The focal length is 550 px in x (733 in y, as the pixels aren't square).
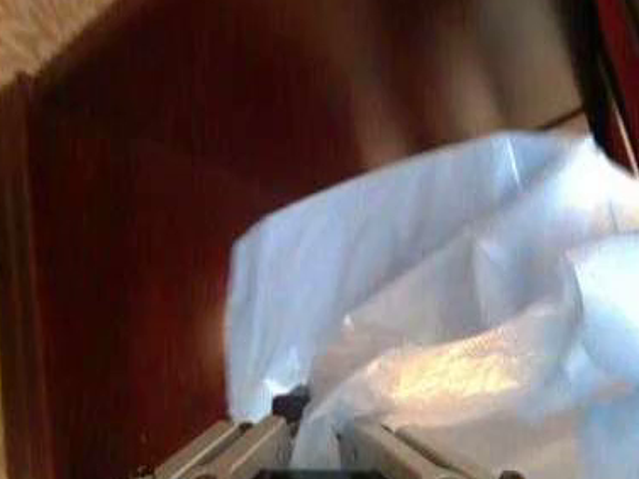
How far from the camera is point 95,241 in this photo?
2.136 feet

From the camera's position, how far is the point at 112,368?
1.993 feet

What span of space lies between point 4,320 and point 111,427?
15.1cm

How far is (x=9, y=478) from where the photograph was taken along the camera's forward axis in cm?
56.2

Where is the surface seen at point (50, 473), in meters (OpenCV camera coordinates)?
(-0.275, 0.179, 0.544)

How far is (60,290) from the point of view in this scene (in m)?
0.603

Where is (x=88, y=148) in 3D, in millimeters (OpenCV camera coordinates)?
(-294, -87, 679)

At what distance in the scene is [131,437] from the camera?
0.592m

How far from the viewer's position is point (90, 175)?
0.675m

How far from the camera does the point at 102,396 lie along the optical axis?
595 mm

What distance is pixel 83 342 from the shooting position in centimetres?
60.9

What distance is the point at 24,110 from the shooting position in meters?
0.615

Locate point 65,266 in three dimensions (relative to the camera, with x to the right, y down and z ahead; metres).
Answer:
(-0.294, 0.023, 0.617)
